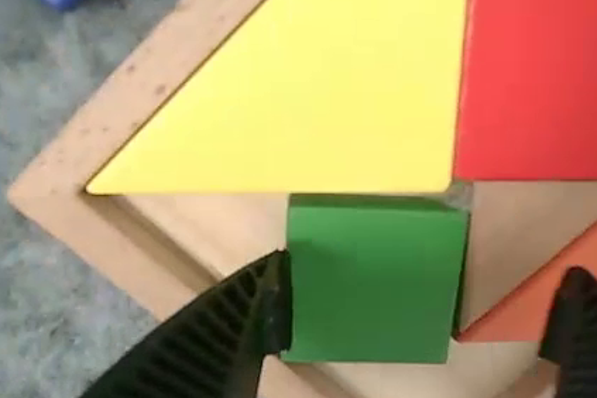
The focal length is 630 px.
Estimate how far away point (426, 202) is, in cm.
13.5
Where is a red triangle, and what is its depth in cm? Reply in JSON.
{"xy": [590, 82], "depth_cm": 12.7}
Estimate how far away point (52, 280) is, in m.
0.140
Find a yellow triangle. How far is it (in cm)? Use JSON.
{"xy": [329, 92], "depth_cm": 12.4}
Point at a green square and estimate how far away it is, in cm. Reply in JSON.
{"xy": [377, 261], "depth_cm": 13.3}
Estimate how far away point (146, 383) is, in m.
0.091
